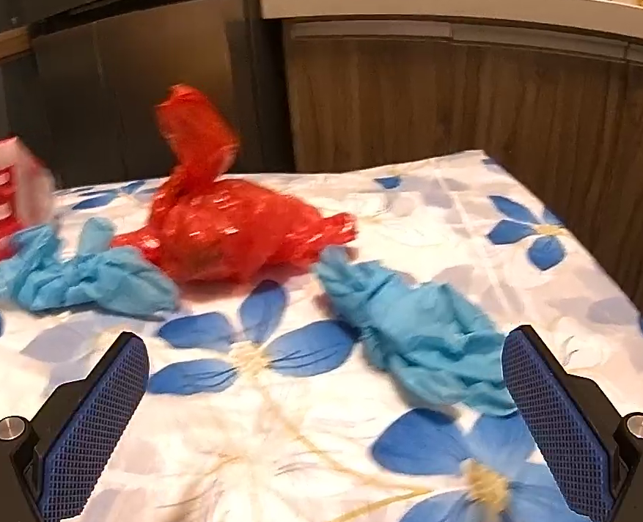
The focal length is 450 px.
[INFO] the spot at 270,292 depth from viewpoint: 10 in
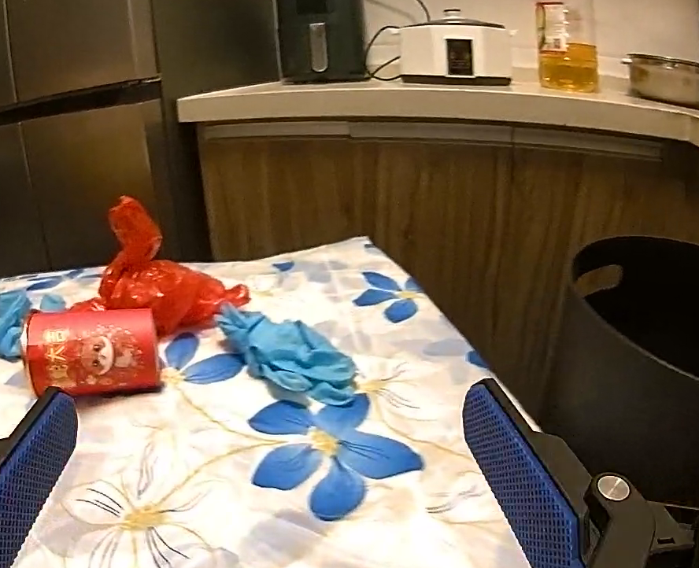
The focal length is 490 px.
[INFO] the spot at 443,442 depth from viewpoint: 11 in
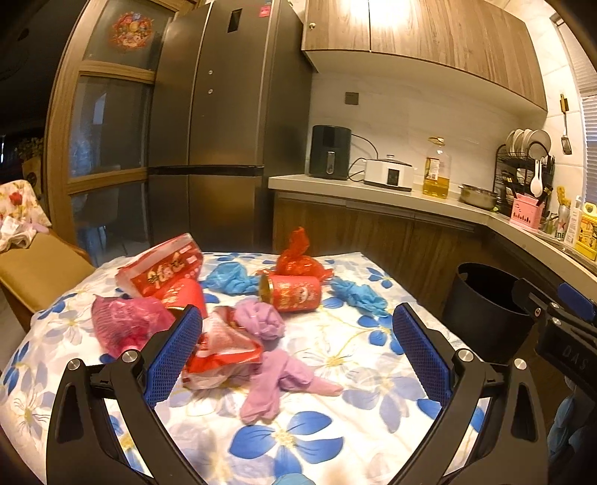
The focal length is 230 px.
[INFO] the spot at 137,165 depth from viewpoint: 41 in
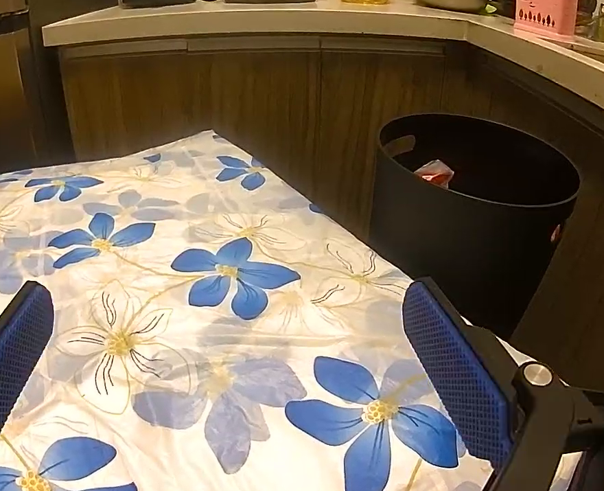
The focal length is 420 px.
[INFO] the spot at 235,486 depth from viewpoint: 8 in
